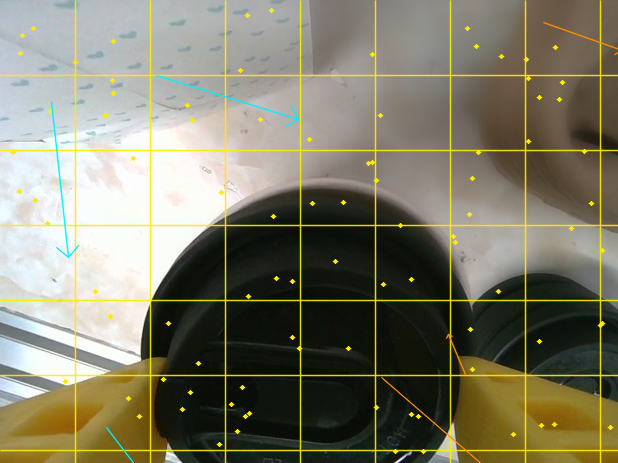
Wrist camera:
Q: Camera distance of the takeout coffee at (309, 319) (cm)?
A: Maybe 8.5 cm.
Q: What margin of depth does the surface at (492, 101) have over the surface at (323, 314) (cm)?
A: Close to 6.1 cm.
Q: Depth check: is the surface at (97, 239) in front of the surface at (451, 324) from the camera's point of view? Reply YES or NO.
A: NO.
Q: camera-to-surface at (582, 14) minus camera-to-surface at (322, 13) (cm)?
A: -7.8 cm.
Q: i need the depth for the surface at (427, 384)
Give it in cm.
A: Looks like 8.8 cm.
